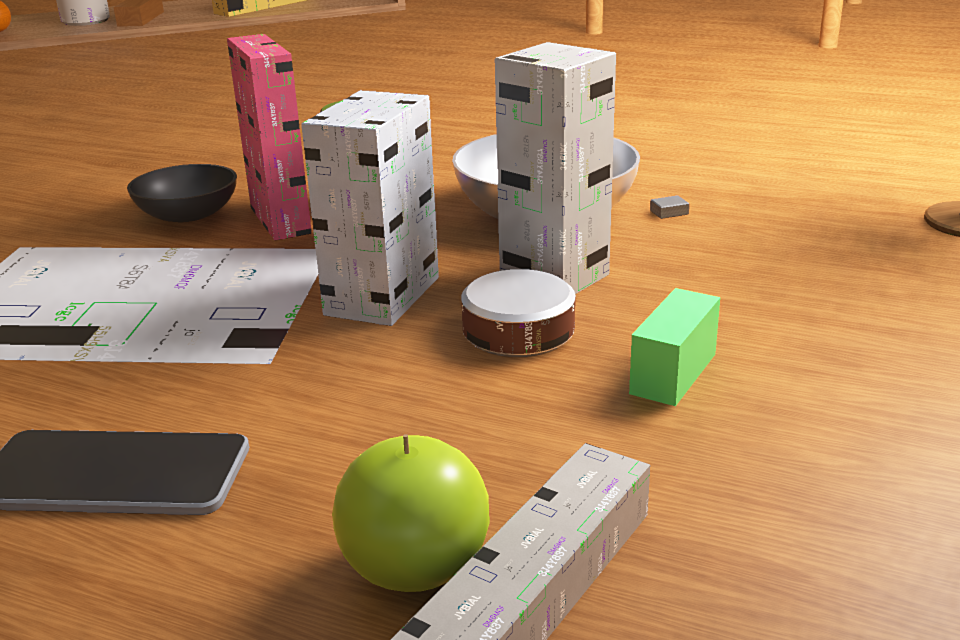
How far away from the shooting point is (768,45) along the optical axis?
1.595 m

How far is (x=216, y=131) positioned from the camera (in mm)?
1269

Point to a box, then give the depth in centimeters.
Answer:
(372, 204), 74.3 centimeters

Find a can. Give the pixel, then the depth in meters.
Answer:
(518, 312), 0.725 meters

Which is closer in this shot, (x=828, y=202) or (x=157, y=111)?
(x=828, y=202)

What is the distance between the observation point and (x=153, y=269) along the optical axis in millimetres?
897

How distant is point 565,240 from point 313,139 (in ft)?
0.681

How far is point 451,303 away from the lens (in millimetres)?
820

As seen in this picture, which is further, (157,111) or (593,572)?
(157,111)

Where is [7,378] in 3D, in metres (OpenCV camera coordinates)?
(-0.341, 0.042, 0.733)

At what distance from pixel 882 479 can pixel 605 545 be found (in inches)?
7.32

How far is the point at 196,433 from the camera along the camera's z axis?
0.647 meters

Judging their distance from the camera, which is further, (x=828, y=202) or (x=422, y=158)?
(x=828, y=202)

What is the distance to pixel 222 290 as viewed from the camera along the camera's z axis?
0.854 m

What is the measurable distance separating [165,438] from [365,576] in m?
0.206

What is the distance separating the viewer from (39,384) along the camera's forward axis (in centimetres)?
72.4

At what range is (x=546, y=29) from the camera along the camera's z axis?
5.752ft

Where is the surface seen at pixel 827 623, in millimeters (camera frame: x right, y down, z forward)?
(170, 148, 495)

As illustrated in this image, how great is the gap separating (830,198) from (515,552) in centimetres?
64.7
